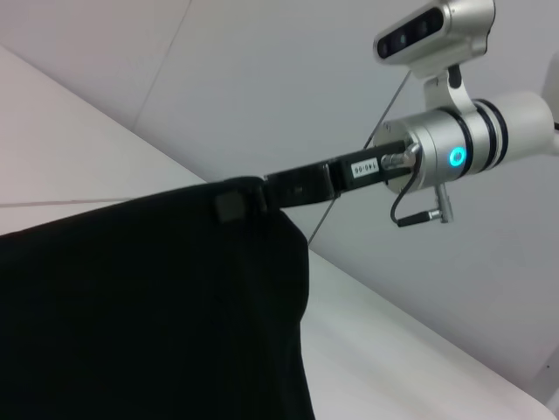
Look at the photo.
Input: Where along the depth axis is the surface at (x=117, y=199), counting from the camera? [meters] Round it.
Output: around 0.62 m
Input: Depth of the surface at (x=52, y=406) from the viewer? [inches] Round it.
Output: around 12 in
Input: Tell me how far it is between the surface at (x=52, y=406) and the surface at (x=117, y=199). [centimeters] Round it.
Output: around 36 cm
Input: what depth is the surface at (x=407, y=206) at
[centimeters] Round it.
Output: around 83 cm
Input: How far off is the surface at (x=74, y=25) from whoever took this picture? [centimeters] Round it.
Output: around 99 cm
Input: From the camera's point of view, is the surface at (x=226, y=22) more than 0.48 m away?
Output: yep
